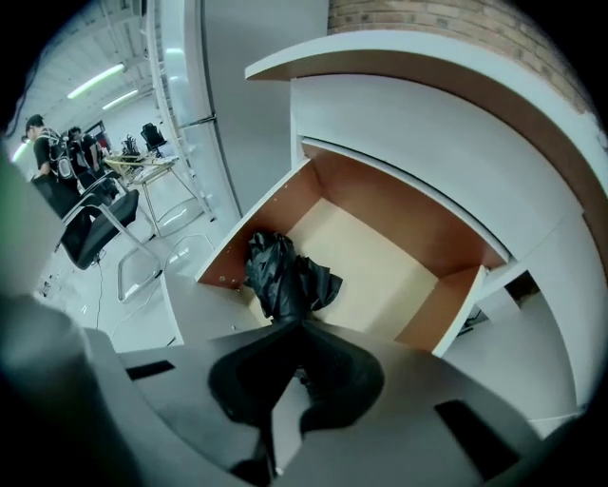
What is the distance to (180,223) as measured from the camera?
0.94m

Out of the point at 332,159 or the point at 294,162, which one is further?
the point at 294,162

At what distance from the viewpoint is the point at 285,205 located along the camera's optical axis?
238mm

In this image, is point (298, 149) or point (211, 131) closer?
point (298, 149)

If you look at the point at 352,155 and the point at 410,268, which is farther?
the point at 410,268

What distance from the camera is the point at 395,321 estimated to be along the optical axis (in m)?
0.19

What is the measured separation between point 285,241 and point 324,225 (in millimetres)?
95

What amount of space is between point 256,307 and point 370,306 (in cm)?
20.2

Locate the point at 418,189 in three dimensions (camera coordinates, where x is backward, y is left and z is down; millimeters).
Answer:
(-111, -109, -54)

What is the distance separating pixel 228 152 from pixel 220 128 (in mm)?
80

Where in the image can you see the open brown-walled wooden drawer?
[408, 233]

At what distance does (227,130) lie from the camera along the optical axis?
1.103 feet

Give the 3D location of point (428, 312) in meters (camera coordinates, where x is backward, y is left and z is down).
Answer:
(-0.151, -0.172, 0.091)

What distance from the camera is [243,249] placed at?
22.9 cm

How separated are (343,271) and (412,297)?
122 millimetres

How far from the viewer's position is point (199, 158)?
1.510 ft

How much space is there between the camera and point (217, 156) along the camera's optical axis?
369 millimetres

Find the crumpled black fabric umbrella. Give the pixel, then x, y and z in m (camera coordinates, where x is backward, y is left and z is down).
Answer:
(282, 275), at (-0.185, 0.028, 0.038)

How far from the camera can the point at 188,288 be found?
16.8cm
